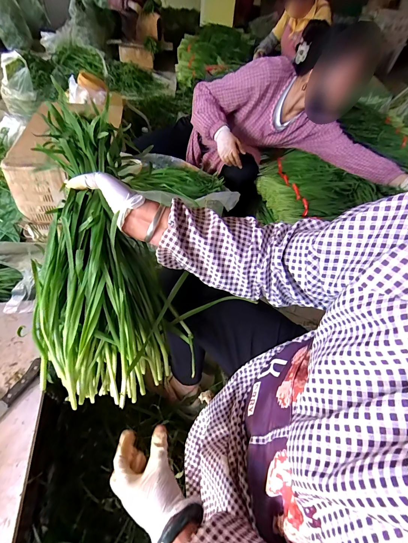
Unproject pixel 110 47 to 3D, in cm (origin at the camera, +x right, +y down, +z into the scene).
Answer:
(-41.1, -98.3, 120.1)

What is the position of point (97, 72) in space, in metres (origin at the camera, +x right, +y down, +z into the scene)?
(-0.400, -0.746, 1.029)

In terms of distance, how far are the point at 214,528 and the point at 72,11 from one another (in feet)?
5.515

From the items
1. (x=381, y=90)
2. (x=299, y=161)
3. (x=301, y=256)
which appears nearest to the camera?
(x=301, y=256)

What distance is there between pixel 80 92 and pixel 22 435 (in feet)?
3.507

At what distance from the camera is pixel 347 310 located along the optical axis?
0.262m

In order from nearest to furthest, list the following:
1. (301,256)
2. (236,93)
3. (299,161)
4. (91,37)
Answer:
(301,256) < (236,93) < (299,161) < (91,37)

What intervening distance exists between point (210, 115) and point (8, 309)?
70.2 cm

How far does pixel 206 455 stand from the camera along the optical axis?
18.35 inches

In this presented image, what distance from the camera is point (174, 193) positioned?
790 millimetres

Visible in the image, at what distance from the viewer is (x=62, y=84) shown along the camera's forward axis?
1.029 metres

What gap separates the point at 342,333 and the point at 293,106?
680 mm

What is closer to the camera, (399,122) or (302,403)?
(302,403)

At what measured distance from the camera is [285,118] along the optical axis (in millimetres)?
765

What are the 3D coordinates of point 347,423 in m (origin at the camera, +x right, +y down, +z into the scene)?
(0.115, 0.121, 0.218)

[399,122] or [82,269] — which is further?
[399,122]

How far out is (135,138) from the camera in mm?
1093

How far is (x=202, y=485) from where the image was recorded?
17.97 inches

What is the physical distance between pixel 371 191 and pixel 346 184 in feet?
0.249

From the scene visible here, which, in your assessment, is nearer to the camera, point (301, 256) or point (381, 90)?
point (301, 256)

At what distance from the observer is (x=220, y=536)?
283 mm

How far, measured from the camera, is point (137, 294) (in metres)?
0.416

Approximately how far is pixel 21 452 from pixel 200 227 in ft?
1.605
